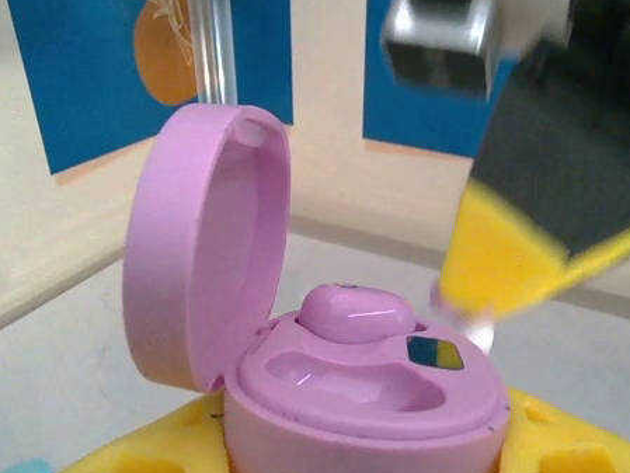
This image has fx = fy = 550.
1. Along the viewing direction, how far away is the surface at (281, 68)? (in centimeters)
76.7 cm.
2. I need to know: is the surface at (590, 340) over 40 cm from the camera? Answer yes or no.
Yes.
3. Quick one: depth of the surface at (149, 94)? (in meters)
0.736 m.
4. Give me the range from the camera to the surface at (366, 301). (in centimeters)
8.9 cm.
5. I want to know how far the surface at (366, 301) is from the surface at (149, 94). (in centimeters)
71.3 cm.
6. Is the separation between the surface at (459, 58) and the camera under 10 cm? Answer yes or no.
No.
